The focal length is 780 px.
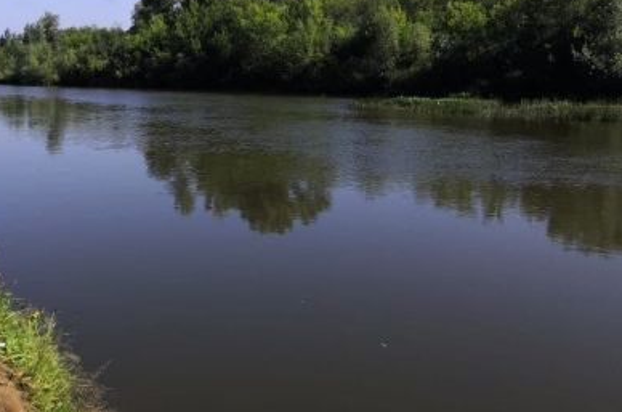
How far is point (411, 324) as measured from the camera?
1006 cm

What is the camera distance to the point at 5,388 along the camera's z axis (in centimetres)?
624

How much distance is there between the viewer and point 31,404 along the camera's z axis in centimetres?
622

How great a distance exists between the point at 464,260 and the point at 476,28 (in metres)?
52.9

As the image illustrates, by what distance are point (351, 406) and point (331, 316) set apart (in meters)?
2.60

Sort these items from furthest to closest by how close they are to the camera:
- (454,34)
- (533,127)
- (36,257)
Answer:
1. (454,34)
2. (533,127)
3. (36,257)

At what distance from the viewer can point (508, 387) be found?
8.31 m

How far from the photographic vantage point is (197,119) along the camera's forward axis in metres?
42.2

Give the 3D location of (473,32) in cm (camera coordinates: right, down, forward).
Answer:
(1306, -1395, 6288)

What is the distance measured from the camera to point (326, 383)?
823 centimetres

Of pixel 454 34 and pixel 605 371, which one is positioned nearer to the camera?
pixel 605 371

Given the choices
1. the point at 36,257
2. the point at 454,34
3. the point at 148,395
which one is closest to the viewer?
the point at 148,395

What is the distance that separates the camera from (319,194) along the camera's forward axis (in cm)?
1910

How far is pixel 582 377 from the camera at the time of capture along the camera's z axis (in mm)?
8632

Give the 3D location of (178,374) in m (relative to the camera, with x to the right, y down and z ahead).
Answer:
(-1.41, 1.78, 8.28)

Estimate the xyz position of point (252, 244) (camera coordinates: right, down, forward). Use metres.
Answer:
(-1.05, 0.68, 13.87)

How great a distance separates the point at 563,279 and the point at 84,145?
21703 mm

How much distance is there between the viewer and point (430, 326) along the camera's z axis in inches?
395

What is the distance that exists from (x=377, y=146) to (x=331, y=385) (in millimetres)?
21711

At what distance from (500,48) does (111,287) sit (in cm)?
5314

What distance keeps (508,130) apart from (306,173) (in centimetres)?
1740

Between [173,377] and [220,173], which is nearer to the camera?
[173,377]

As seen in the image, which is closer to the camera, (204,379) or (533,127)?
(204,379)
